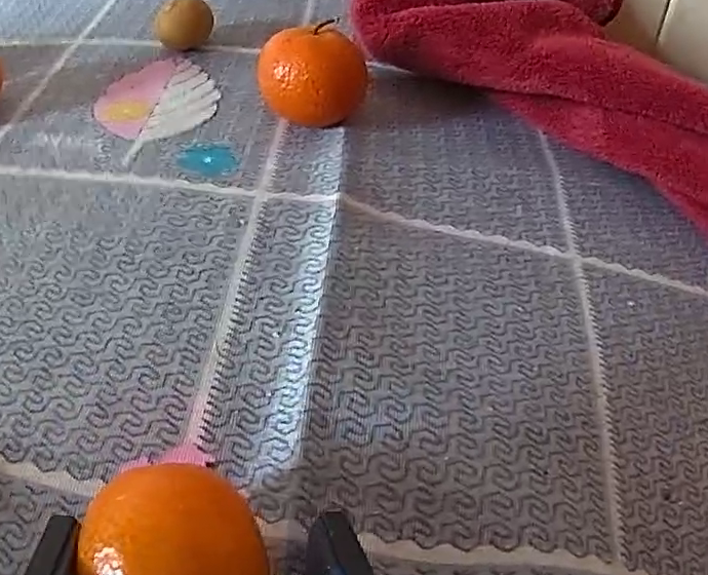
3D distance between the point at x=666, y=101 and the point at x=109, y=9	26.2 centimetres
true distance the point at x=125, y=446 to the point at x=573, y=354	12.0 centimetres
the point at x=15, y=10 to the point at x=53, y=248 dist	21.0 centimetres
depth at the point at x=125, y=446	13.0 centimetres
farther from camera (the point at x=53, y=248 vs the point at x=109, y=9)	The point at x=109, y=9
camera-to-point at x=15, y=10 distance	28.8 centimetres
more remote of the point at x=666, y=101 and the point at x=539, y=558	The point at x=666, y=101
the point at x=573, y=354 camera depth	17.0 centimetres
